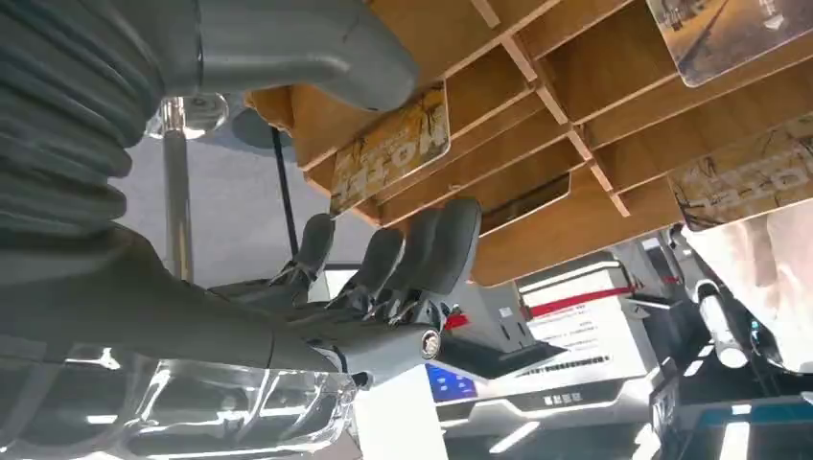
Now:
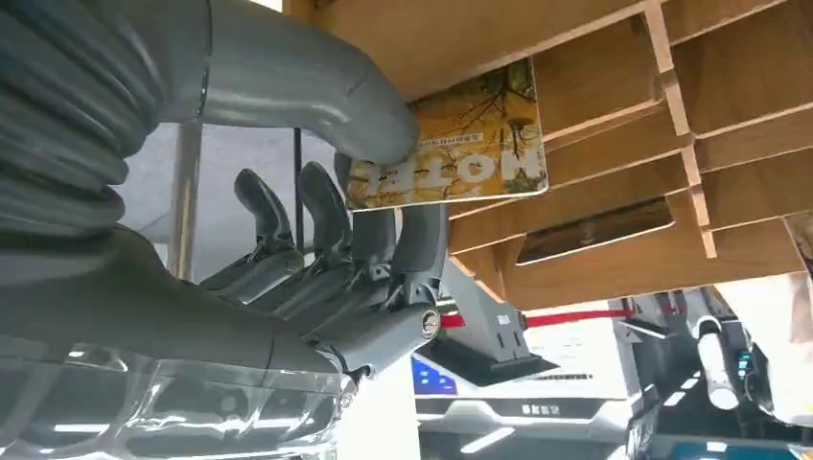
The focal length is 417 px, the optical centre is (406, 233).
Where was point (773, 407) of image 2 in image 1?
[781, 359]
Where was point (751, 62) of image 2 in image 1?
[603, 62]
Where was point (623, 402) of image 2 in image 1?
[643, 378]
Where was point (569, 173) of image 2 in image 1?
[489, 166]
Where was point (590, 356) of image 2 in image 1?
[603, 338]
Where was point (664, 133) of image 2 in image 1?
[552, 124]
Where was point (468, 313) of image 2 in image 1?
[471, 312]
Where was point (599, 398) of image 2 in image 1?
[619, 378]
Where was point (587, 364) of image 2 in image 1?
[601, 346]
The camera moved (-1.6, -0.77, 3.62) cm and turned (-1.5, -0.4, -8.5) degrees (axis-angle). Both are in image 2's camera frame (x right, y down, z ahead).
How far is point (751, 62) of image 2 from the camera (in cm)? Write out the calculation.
Match in image 1: (603, 62)
Lens distortion: small
Corrected for the turn = (603, 62) rotated by (1.5, 0.4, 8.5) degrees = (633, 80)
Disparity in x = 633 - 751 = -118 px
Pixels from centre = 633 - 406 = 227 px
Depth = (focal length · move right - pixels from centre · move ahead) / disparity = (417 · (-1.6) - 227 · 3.62) / (-118) = (-667.2 - 821.74) / (-118) = -1488.94 / (-118) = 12.6 cm
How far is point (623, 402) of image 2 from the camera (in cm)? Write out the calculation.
Match in image 1: (643, 378)
Lens distortion: small
Corrected for the turn = (643, 378) rotated by (1.5, 0.4, 8.5) degrees = (621, 400)
Disparity in x = 621 - 623 = -2 px, too small to triangulate
Depth by eye ≈ 629.4 cm
